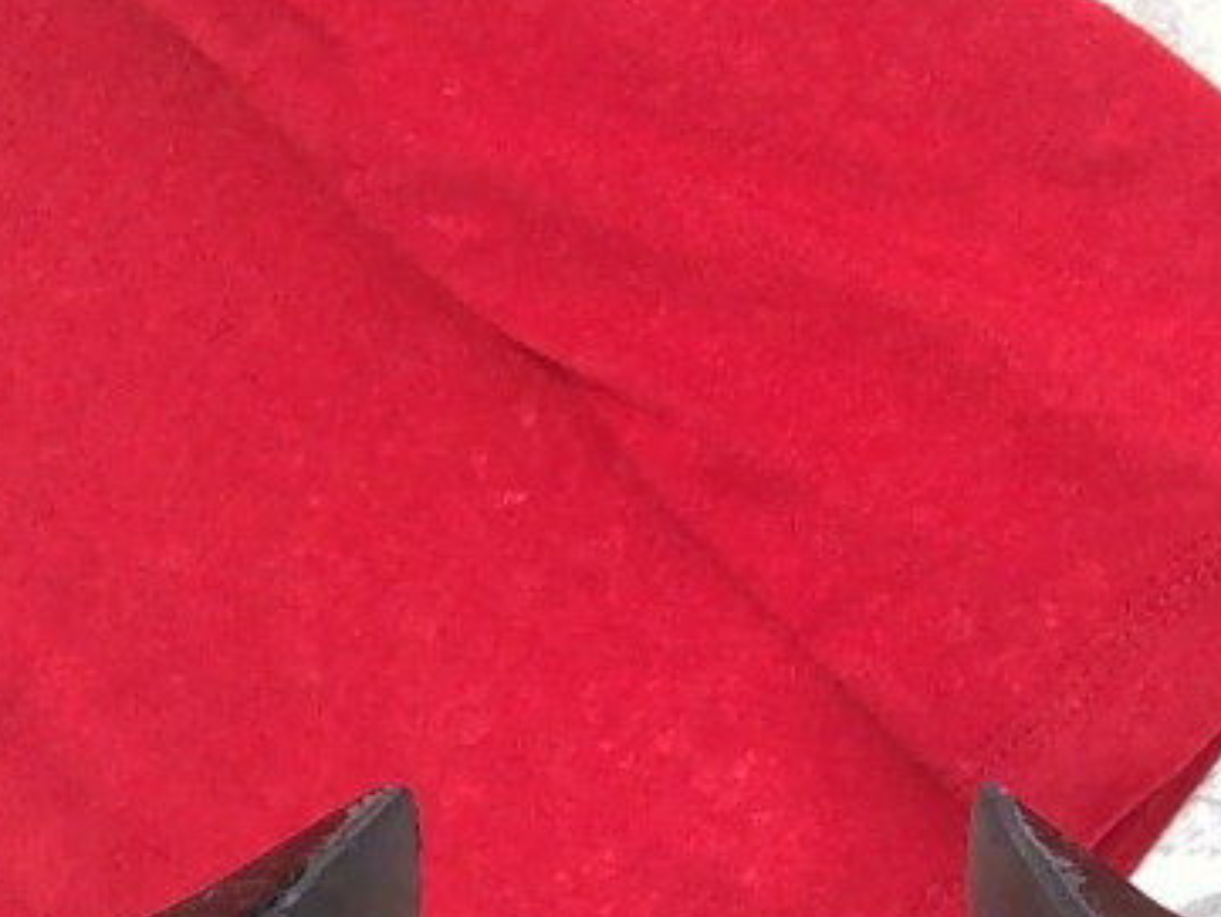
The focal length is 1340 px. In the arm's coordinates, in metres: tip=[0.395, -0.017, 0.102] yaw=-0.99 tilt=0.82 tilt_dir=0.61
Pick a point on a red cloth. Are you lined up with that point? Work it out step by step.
Red cloth: pixel (644, 360)
Where the gripper would land if it went straight down: (724, 736)
Gap right in the image ≈ -0.014 m
Gap up in the image ≈ 0.065 m
Image right, in the arm's axes = (cos(yaw), sin(yaw)) = (cos(-0.99), sin(-0.99)) = (0.549, -0.836)
Image up, in the arm's axes = (-sin(yaw), cos(yaw)) = (0.836, 0.549)
Move = gap right * image right + gap up * image up = -0.014 * (0.549, -0.836) + 0.065 * (0.836, 0.549) = (0.047, 0.047) m
New position = tip + move = (0.395, -0.017) + (0.047, 0.047) = (0.442, 0.030) m
Distance to move = sqrt(0.047^2 + 0.047^2) = 0.066 m
Lined up (within 0.02 m)? 0.066 >= 0.02, so no
